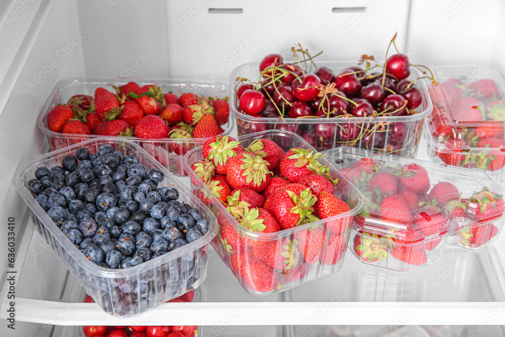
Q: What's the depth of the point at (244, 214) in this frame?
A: 54.3cm.
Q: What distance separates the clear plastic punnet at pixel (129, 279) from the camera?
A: 52.1cm.
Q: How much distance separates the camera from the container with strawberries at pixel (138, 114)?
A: 71.9cm.
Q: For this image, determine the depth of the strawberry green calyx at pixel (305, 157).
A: 59.3cm.
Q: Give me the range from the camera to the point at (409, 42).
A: 79.6cm.
